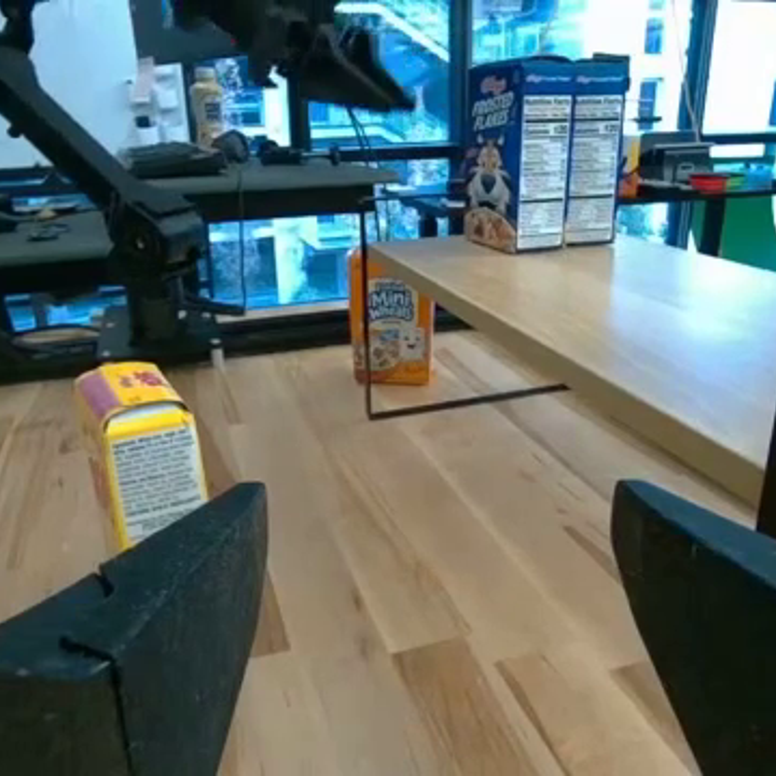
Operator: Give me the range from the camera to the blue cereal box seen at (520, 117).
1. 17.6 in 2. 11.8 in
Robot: 1
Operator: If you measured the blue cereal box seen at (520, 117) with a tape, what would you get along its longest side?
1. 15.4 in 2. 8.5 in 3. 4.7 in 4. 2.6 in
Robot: 3
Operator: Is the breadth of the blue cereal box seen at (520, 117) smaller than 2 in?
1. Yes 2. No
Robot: 2
